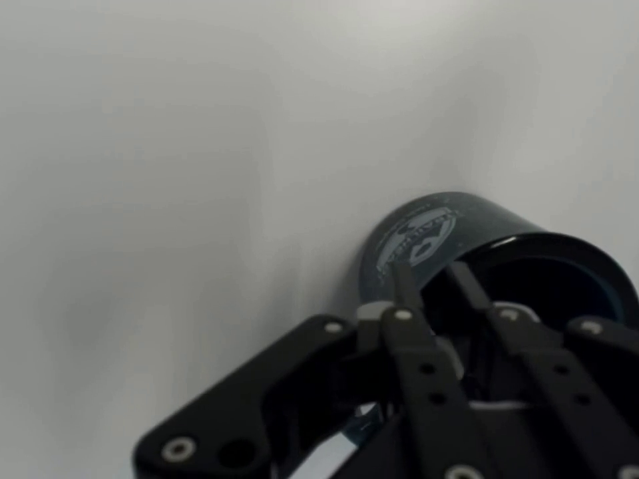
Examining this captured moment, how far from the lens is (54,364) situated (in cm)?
25.5

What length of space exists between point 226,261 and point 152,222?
0.040 meters

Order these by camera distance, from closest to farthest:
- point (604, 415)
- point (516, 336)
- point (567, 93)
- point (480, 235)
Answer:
point (604, 415) → point (516, 336) → point (480, 235) → point (567, 93)

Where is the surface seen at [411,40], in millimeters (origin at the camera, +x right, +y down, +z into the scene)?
(43, -92, 225)

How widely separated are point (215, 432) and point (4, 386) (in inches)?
8.83

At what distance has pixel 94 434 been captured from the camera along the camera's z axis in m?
0.269

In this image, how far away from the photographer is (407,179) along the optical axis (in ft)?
0.805

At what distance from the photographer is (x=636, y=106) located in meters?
0.251

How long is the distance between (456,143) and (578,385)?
171 mm

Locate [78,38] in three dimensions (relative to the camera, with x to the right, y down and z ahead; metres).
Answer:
(-0.102, -0.085, 0.211)

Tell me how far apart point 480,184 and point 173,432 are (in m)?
0.207

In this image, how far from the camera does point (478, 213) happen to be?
0.200 m

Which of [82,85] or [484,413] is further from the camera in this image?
[82,85]

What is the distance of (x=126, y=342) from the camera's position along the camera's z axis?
255mm

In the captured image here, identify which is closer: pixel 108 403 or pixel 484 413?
pixel 484 413

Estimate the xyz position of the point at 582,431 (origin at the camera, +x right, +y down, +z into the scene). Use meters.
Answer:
(0.042, 0.031, 0.077)

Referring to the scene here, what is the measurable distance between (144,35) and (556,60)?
0.193 meters

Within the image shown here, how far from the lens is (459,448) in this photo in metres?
0.074

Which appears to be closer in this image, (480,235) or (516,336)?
(516,336)

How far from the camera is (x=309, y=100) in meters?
0.228

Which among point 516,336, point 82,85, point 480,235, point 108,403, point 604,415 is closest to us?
point 604,415

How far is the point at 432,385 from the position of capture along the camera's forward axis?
0.092m

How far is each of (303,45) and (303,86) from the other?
18 mm
